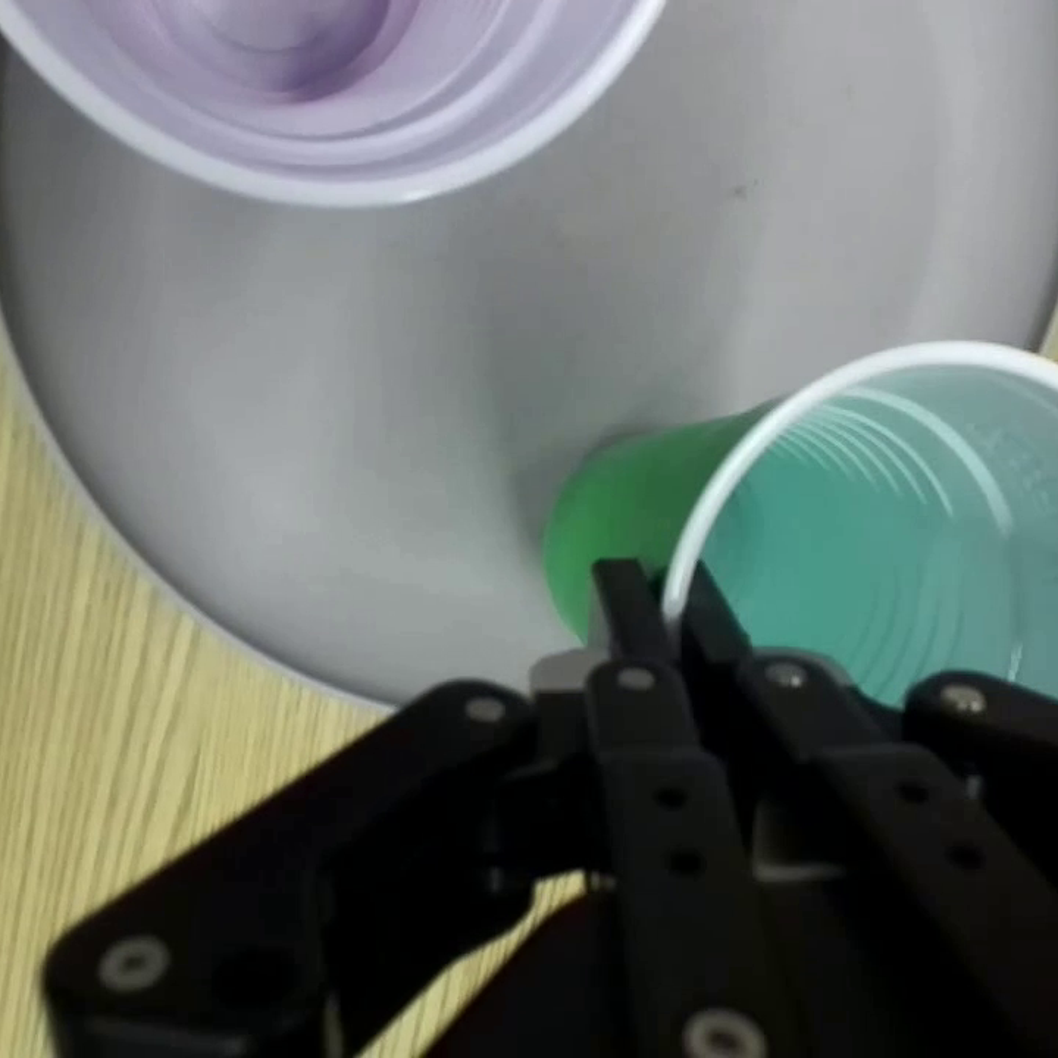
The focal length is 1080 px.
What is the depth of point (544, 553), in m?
0.280
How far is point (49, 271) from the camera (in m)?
0.236
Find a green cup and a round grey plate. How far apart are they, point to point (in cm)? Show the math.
Green cup: at (933, 523), depth ≈ 20.7 cm
Round grey plate: at (332, 384), depth ≈ 26.0 cm
Gap in the image plane ≈ 12.6 cm
Depth gap = 26.0 − 20.7 = 5.3 cm
Total distance = √(gap in the image plane² + depth gap²) = √(12.6² + 5.3²) = 13.7 cm
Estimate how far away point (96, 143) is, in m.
0.230
